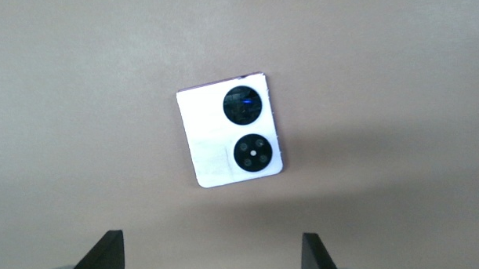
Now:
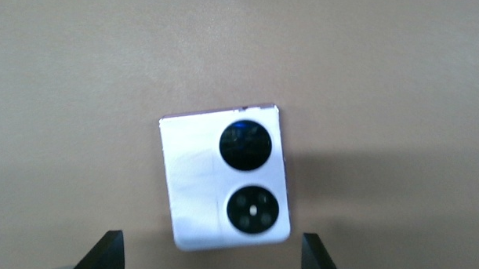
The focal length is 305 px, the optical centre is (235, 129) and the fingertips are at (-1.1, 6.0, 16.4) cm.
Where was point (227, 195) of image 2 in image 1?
[232, 143]
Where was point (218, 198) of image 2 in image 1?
[226, 147]
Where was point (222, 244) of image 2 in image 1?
[232, 180]
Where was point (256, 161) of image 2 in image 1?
[252, 117]
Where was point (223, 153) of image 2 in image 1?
[226, 113]
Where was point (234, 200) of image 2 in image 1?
[238, 147]
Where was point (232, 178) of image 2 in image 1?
[235, 131]
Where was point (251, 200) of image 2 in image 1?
[250, 145]
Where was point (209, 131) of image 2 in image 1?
[214, 96]
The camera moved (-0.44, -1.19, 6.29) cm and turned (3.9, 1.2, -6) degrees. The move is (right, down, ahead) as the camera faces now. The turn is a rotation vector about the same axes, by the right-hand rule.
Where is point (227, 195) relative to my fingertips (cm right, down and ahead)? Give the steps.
Same point in image 1: (232, 143)
Lens distortion: small
Without the rotation = (232, 143) rotated by (-3.9, -1.2, 6) degrees = (223, 163)
Parallax in y = 163 - 195 = -32 px
Pixels from centre = 163 - 129 = 34 px
Depth = (focal length * move down - pixels from centre * move ahead) / parallax = (305 * (-1.19) - 34 * 6.29) / (-32) = (-362.95 - 213.86) / (-32) = -576.81 / (-32) = 18.0 cm
Right of the camera = (x - centre x) * depth / focal length = (227 - 235) * 18.0 / 305 = -0.5 cm
Down from the camera = (y - centre y) * depth / focal length = (195 - 129) * 18.0 / 305 = 3.9 cm
From the fingertips = (right, down, depth) - fingertips = (-0.5, 3.9, 18.0) - (-1.1, 6.0, 16.4) = (0.6, -2.1, 1.6) cm
Between the fingers? no
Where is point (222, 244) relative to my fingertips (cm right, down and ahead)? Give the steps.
Same point in image 1: (232, 180)
Lens distortion: small
Without the rotation = (232, 180) rotated by (-3.9, -1.2, 6) degrees = (219, 201)
Parallax in y = 201 - 244 = -43 px
Pixels from centre = 201 - 129 = 72 px
Depth = (focal length * move down - pixels from centre * move ahead) / parallax = (305 * (-1.19) - 72 * 6.29) / (-43) = (-362.95 - 452.88) / (-43) = -815.83 / (-43) = 19.0 cm
Right of the camera = (x - centre x) * depth / focal length = (222 - 235) * 19.0 / 305 = -0.8 cm
Down from the camera = (y - centre y) * depth / focal length = (244 - 129) * 19.0 / 305 = 7.2 cm
From the fingertips = (right, down, depth) - fingertips = (-0.8, 7.2, 19.0) - (-1.1, 6.0, 16.4) = (0.3, 1.2, 2.6) cm
Between the fingers? no
